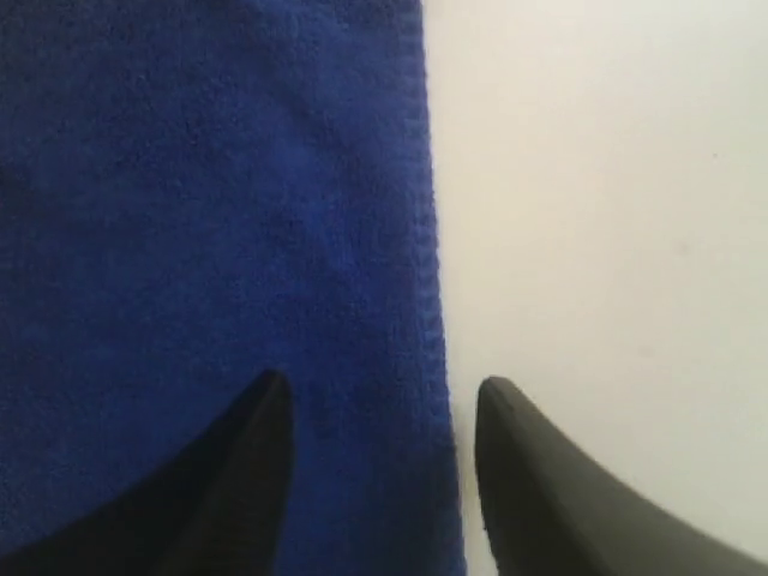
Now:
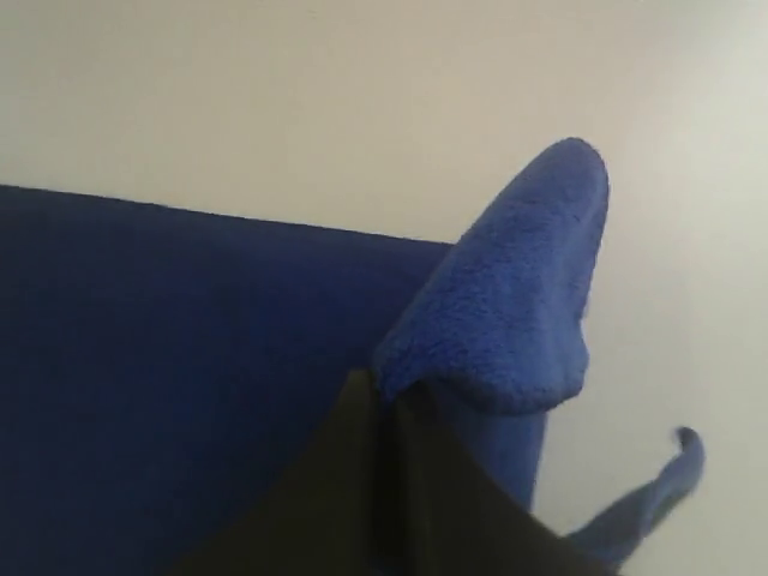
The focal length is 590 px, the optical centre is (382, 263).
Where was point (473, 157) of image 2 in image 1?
out of view
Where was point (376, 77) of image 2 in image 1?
out of view
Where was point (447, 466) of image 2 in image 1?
on the gripper
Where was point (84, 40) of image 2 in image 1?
out of view
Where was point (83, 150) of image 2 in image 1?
out of view
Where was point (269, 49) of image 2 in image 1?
out of view
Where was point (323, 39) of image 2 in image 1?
out of view
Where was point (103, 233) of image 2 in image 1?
out of view
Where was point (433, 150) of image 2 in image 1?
out of view
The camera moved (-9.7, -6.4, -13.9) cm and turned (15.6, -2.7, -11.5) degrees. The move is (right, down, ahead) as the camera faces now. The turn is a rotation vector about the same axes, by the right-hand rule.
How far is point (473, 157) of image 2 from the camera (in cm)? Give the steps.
In image 1: out of view, so can't triangulate
Depth ≈ 32.3 cm
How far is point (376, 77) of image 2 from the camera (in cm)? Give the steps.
In image 1: out of view, so can't triangulate
Depth ≈ 33.8 cm
